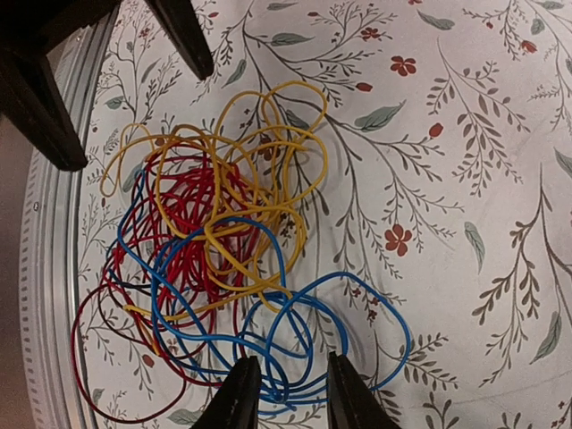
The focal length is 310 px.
From the camera's viewpoint, is pixel 522,189 closer in than pixel 63,365? Answer: yes
Depth estimate for pixel 109,86, please. Give it in centimeters. Digits only. Answer: 26.1
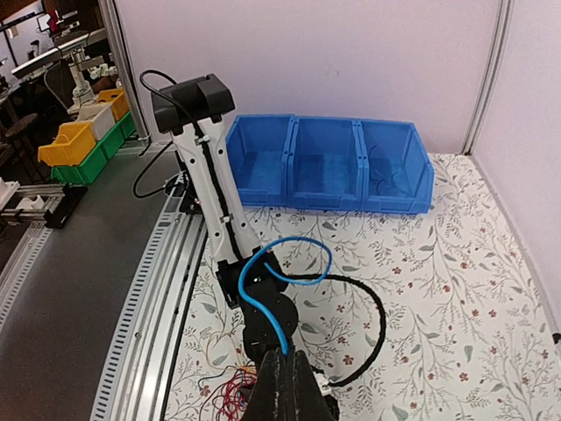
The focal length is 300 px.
From the camera's viewpoint, is pixel 370,215 closer in than pixel 110,128? Answer: yes
Depth estimate for pixel 48,103, please. Give it in centimeters. Digits only. Answer: 260.8
